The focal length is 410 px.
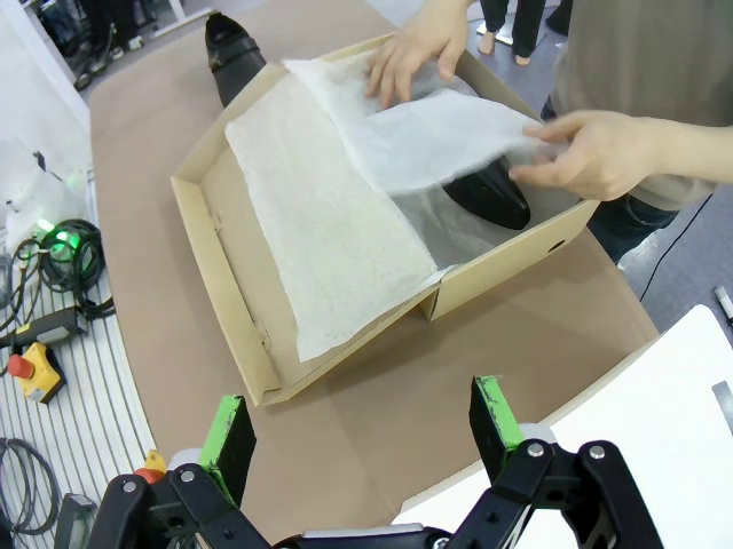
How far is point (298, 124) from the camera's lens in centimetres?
44.2

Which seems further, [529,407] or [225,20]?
[225,20]

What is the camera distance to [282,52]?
656mm

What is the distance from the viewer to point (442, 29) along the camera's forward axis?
0.42 m

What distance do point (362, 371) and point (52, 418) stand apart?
23.05 inches

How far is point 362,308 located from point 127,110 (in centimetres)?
62.3

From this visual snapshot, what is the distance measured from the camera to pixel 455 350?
0.44 meters

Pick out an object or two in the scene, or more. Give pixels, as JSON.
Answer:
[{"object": "box", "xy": [504, 276]}]

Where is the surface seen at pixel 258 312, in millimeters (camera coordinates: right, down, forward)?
(-125, 35, 467)

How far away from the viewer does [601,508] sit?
77 millimetres

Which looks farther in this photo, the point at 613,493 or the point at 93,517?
the point at 93,517

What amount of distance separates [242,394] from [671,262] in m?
1.68

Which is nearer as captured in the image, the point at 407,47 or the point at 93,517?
the point at 407,47

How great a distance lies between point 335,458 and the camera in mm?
405

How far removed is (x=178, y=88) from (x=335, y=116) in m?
0.42

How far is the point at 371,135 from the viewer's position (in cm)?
41.6

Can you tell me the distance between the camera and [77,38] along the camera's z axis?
2368 millimetres

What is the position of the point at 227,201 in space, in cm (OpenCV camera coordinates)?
(-18.1, -10.5, 51.1)
